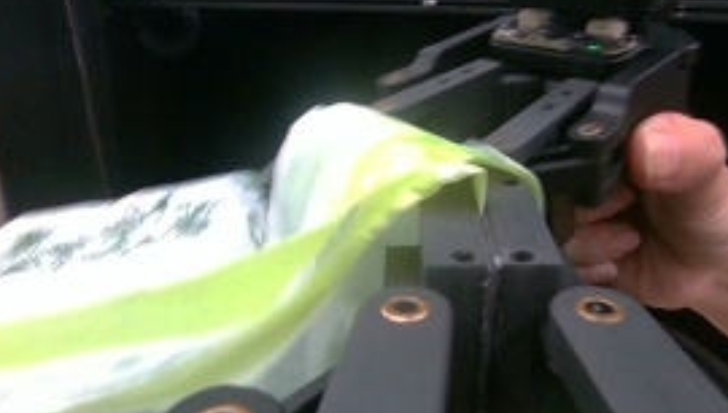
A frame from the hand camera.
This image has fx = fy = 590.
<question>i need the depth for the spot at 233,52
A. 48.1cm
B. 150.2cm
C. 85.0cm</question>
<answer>B</answer>
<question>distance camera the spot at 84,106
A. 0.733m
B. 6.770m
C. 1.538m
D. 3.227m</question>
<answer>C</answer>
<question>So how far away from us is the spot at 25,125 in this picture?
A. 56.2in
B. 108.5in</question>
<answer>A</answer>
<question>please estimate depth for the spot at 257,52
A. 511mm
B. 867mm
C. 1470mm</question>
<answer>C</answer>
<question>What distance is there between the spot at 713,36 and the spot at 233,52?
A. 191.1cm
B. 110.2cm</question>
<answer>B</answer>
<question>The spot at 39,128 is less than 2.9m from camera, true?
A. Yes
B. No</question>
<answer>A</answer>
